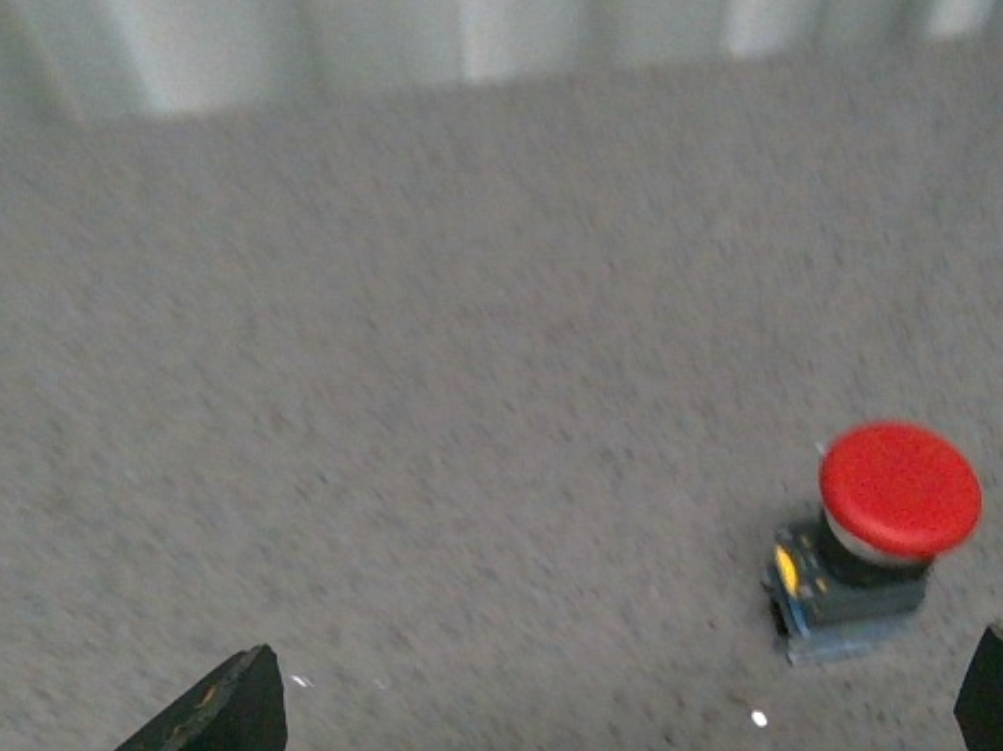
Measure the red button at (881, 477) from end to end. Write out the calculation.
Actual size ≈ 3.7 cm
Opposite edges: (832, 448), (972, 532)
Size in pixels = sqrt((972 - 832)^2 + (532 - 448)^2) = 163 px
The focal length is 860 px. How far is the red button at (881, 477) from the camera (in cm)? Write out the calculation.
Depth = focal length * actual size / size in pixels = 860 * 3.7 / 163 = 19.5 cm
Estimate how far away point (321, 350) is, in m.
0.342
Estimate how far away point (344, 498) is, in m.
0.299
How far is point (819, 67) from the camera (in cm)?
45.9
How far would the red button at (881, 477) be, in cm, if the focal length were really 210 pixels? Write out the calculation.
Depth = focal length * actual size / size in pixels = 210 * 3.7 / 163 = 4.8 cm
